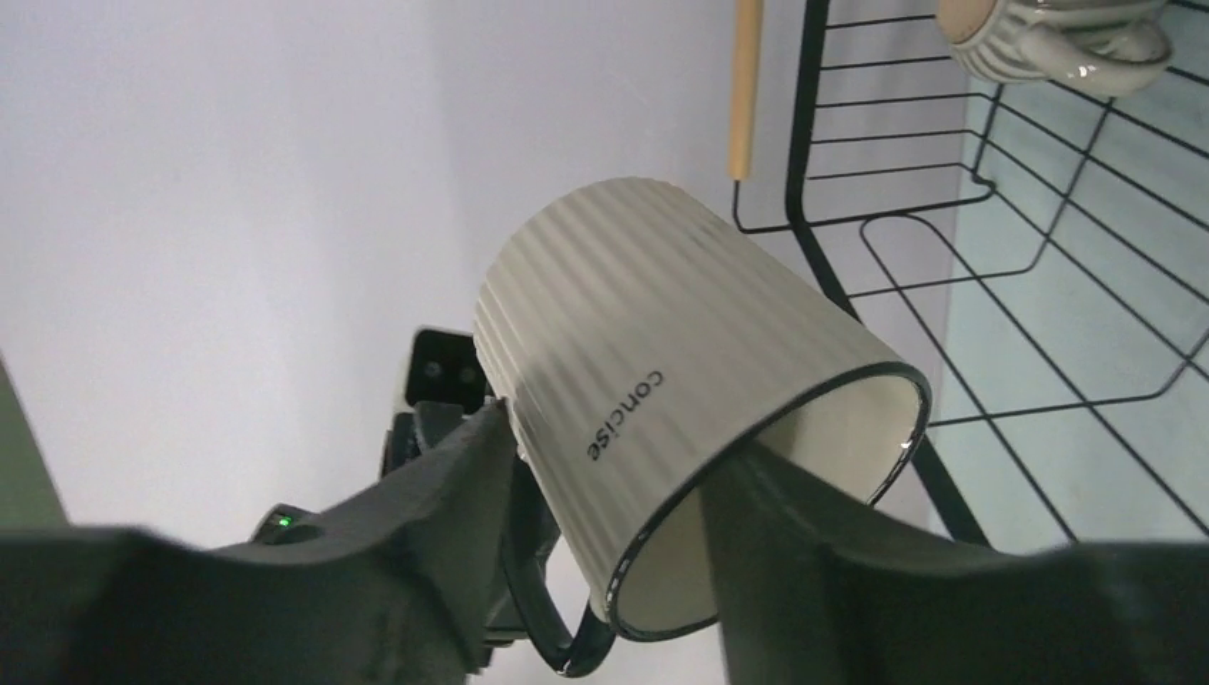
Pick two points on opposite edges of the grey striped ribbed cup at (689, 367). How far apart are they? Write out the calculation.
True span ≈ 7.4 cm
Endpoints: (539, 483), (802, 281)
Apparent span = √((802 − 539)² + (483 − 281)²) = 332 px
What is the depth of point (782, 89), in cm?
54.4
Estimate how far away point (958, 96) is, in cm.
47.7
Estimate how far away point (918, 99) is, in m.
0.483
